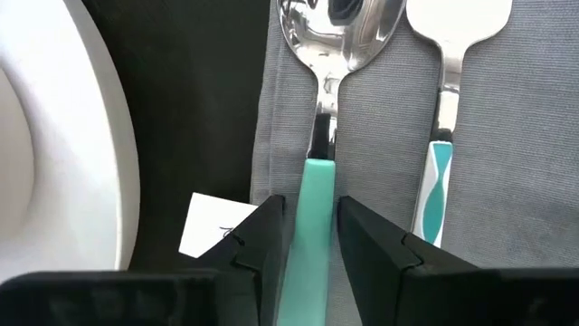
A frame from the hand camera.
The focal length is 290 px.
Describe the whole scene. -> A metal spoon with a teal handle lies on a grey cloth, between the black fingers of a gripper. To its right is another utensil with a white and teal patterned handle. On the left, a round white dish and a small piece of white card sit on a dark surface.
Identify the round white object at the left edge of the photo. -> It looks like a white dish, such as a plate, only partly in view.
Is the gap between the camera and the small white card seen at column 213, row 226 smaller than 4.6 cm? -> No
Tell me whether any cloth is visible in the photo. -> Yes, there is cloth.
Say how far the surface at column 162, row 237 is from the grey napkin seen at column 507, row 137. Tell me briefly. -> Just about 14.9 cm.
